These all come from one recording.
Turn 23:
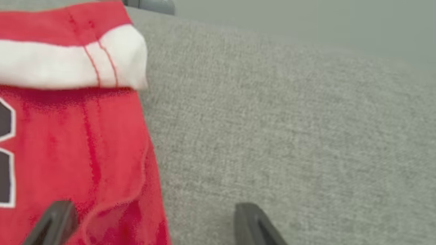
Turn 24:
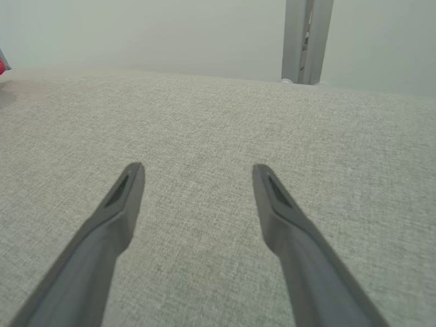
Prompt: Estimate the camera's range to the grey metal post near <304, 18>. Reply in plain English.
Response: Looking through the camera, the grey metal post near <304, 18> is about 0.503 meters away.

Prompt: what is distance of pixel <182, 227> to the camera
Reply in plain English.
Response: From the lens, pixel <182, 227> is about 0.149 meters away.

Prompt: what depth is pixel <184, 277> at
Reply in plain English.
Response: By my estimate, pixel <184, 277> is 0.128 meters from the camera.

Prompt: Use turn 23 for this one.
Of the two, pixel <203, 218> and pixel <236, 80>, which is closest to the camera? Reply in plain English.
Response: In the depth comparison of pixel <203, 218> and pixel <236, 80>, the closer one is pixel <203, 218>.

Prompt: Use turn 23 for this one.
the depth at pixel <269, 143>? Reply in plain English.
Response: Measured from the camera, pixel <269, 143> is 0.129 meters away.

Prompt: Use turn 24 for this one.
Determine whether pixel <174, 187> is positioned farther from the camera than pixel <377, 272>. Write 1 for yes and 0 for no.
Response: 1

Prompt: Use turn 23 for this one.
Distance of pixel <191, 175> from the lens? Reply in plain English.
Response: The distance from the camera to pixel <191, 175> is 0.114 meters.

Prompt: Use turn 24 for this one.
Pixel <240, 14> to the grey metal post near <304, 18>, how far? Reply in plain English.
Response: The distance of pixel <240, 14> from the grey metal post near <304, 18> is about 0.119 meters.

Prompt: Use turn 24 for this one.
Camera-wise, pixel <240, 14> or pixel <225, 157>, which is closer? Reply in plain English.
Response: Checking pixel <240, 14> against pixel <225, 157>, the one with less depth is pixel <225, 157>.

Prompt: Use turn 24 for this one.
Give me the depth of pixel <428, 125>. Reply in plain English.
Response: Pixel <428, 125> appears at a camera distance of 0.210 meters.

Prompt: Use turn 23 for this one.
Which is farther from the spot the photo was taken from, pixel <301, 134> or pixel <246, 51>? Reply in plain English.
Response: Of pixel <301, 134> and pixel <246, 51>, the one farther from the camera is pixel <246, 51>.

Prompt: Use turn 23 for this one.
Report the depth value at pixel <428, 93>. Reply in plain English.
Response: Pixel <428, 93> sits 0.166 meters from the camera.

